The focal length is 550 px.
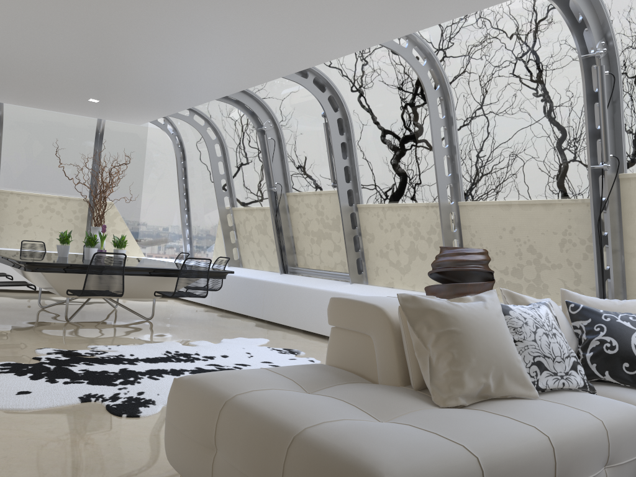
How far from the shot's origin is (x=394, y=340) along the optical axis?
2713 millimetres

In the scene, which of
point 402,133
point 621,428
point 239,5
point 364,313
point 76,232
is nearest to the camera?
point 621,428

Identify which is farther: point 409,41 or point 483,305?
point 409,41

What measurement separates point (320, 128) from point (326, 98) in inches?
27.4

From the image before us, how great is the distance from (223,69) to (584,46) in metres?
3.38

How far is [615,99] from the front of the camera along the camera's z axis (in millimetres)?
4445

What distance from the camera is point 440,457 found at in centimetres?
173

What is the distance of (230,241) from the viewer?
9.39m

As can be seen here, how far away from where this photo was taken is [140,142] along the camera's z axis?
1007 cm

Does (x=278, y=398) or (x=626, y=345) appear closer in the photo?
(x=278, y=398)

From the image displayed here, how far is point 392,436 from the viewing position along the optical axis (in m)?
1.82

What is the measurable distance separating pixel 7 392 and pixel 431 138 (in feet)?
13.9

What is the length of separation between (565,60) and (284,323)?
4721 mm

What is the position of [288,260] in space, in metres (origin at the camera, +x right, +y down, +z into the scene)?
(-0.44, 0.33, 8.17)

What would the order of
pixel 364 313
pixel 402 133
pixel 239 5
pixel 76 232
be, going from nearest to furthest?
pixel 364 313, pixel 239 5, pixel 402 133, pixel 76 232

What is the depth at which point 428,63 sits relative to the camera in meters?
5.48

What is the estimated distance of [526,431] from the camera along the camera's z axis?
2076 millimetres

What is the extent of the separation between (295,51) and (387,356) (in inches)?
130

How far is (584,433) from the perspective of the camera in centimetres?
224

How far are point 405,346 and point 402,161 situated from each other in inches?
157

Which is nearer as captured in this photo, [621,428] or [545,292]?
[621,428]

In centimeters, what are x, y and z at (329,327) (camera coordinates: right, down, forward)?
(14, 111, 687)

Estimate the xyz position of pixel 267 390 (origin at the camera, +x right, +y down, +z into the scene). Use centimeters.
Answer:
(-21, 64, 232)
